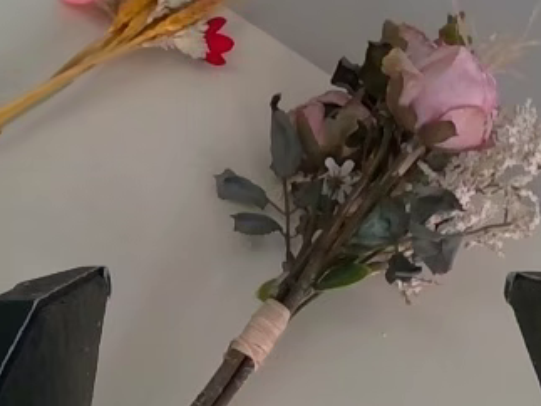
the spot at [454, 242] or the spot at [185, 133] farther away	spot at [185, 133]
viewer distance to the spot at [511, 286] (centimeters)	11
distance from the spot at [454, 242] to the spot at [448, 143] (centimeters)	4
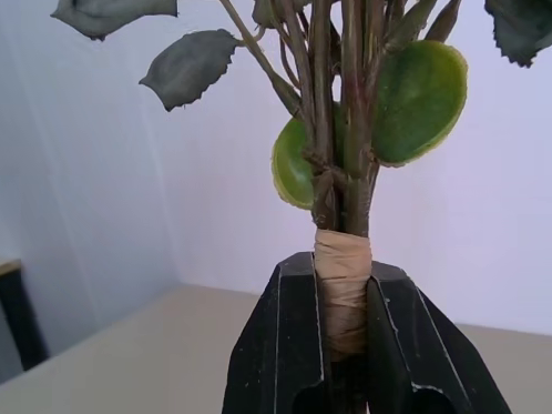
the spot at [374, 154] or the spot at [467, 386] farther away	spot at [374, 154]
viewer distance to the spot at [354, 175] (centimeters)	9
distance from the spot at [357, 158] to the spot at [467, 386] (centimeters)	5
